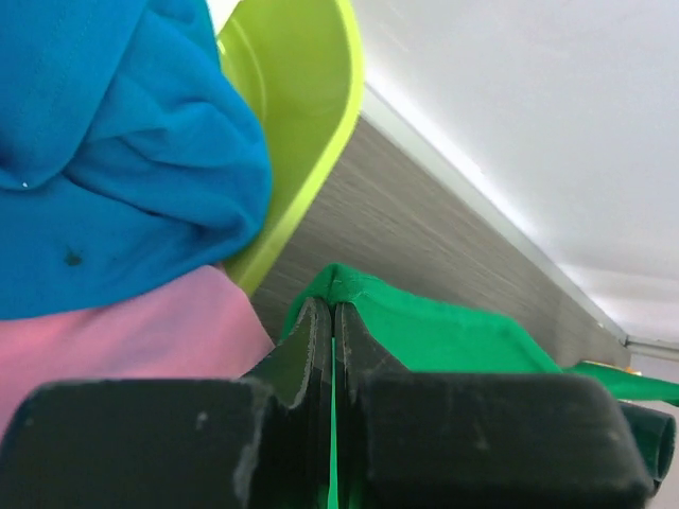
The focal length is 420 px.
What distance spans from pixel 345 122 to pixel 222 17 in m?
0.08

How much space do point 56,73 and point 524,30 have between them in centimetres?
24.0

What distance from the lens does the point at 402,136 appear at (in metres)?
0.35

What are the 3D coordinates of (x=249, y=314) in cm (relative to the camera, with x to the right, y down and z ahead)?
(-3.4, 2.1, 15.4)

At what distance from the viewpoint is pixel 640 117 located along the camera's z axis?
277 millimetres

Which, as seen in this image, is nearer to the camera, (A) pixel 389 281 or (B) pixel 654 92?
(B) pixel 654 92

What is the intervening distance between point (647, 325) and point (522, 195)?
487mm

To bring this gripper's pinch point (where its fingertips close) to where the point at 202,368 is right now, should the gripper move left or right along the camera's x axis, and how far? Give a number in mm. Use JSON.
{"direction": "left", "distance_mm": 43}

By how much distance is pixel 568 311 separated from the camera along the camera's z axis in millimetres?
579

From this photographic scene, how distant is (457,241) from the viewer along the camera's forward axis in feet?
1.31

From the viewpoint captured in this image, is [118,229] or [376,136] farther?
[376,136]

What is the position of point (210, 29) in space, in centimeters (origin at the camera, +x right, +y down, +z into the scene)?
(-5.8, -10.1, 18.3)

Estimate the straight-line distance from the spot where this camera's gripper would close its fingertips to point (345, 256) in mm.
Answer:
160

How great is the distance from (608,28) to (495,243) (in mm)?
248

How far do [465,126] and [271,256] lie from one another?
0.24m

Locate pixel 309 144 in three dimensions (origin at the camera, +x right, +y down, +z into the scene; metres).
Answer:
(-0.015, -0.052, 0.194)

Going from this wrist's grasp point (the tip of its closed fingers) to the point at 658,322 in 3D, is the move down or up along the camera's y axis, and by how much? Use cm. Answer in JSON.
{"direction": "down", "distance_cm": 9.2}

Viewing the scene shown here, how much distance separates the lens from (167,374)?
5.28 inches

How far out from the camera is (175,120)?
0.505 ft

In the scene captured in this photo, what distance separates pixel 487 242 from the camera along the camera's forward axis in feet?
1.43

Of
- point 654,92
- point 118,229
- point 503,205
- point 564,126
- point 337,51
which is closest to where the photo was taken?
point 118,229

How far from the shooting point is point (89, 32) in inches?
5.25

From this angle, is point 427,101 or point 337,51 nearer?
point 337,51

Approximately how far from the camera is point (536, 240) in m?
0.51

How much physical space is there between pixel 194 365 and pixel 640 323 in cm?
82.2

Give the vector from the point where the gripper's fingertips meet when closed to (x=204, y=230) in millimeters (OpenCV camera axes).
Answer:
(-51, -29, 18)

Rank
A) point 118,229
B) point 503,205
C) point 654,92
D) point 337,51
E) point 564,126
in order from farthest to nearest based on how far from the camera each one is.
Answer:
point 503,205
point 564,126
point 654,92
point 337,51
point 118,229
